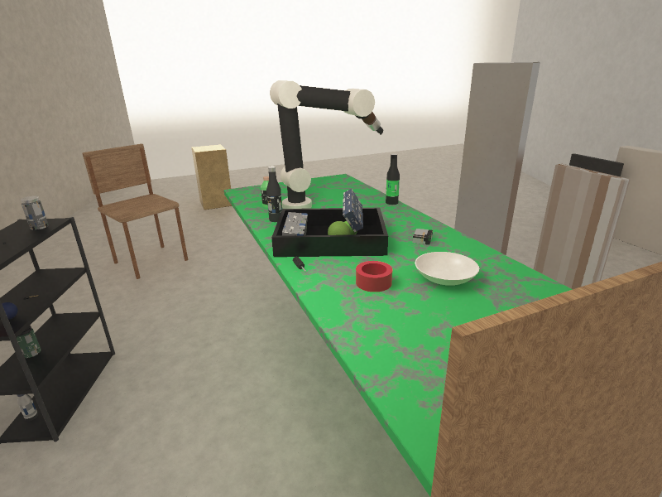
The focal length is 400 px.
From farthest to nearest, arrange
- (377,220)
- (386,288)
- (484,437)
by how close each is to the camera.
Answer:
1. (377,220)
2. (386,288)
3. (484,437)

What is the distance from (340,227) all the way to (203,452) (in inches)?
40.69

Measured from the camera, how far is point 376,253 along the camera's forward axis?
4.615 ft

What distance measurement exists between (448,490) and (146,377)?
1755mm

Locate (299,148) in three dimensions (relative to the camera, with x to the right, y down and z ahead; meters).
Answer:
(-0.139, -0.435, 1.761)

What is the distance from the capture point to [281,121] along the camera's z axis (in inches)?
67.12

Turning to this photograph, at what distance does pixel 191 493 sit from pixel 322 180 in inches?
63.08

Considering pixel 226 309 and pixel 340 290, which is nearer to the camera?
pixel 340 290

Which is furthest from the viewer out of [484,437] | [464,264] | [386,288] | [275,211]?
[275,211]

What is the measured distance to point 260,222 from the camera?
1.733 m

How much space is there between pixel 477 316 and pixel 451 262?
11.00 inches

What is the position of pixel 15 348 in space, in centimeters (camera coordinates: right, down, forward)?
(-112.8, 35.6, 144.2)

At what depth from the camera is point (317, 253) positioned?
1.410 metres

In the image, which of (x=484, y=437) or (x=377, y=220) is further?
(x=377, y=220)

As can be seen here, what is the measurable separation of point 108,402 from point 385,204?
1.558 metres

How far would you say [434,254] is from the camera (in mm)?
1319

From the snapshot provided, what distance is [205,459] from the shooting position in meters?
1.551

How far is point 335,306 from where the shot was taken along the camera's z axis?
3.675 ft

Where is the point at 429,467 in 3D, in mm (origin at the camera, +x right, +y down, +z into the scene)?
(163, 364, 672)

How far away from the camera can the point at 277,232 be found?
1432 mm

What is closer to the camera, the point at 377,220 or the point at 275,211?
the point at 377,220

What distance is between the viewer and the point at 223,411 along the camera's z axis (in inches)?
69.50

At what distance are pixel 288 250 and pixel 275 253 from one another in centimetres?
4.8
